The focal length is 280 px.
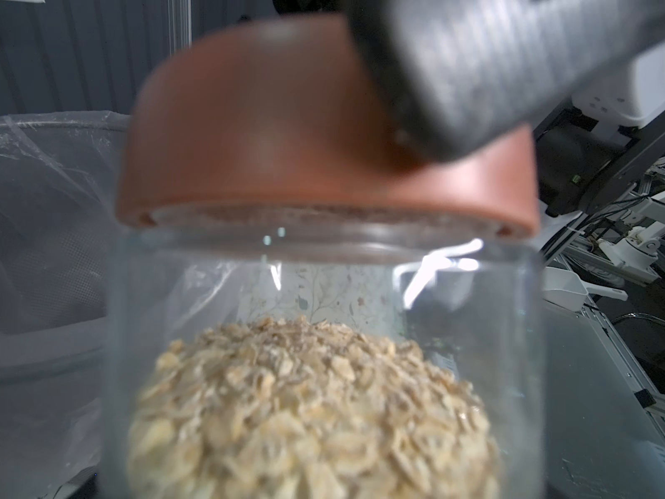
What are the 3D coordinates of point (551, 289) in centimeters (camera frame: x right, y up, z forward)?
(59.4, -10.3, 81.0)

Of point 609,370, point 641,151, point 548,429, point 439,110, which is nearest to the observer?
point 439,110

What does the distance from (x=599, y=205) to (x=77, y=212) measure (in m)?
0.55

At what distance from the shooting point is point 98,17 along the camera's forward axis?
17.78 inches

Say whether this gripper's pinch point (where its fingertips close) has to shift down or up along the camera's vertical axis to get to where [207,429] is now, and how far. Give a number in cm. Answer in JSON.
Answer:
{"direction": "up", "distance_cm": 2.7}

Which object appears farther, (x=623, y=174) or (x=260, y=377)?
(x=623, y=174)

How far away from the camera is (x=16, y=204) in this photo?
243 mm

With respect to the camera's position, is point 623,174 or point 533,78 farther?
point 623,174

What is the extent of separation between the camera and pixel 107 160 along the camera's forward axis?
0.28m

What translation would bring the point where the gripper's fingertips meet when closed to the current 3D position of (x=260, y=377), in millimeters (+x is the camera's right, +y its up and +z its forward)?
(-4, 32, -53)

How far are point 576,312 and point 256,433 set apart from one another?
1.06 meters

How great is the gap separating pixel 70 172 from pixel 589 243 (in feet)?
4.95

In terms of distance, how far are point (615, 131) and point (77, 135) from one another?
1.690 ft

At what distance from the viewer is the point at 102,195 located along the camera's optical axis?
0.29m

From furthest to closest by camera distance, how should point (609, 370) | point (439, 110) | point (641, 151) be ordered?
point (609, 370) > point (641, 151) > point (439, 110)

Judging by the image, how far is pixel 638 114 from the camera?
25.3 cm

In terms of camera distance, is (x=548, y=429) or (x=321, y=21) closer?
(x=321, y=21)

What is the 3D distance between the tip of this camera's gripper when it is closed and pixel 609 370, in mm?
915

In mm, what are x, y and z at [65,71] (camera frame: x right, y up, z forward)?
(-444, 278, 432)

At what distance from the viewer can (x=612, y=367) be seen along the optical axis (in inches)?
27.99

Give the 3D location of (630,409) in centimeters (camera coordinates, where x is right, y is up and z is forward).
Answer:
(61.8, -31.2, 63.0)

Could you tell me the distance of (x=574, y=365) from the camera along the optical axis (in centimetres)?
67.1

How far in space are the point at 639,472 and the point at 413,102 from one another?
0.82m

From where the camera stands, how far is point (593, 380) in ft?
2.16

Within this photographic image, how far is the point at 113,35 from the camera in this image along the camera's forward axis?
0.49 m

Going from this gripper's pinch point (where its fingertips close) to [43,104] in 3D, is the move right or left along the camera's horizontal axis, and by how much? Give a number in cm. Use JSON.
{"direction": "left", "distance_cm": 46.2}

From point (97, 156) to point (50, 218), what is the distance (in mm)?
79
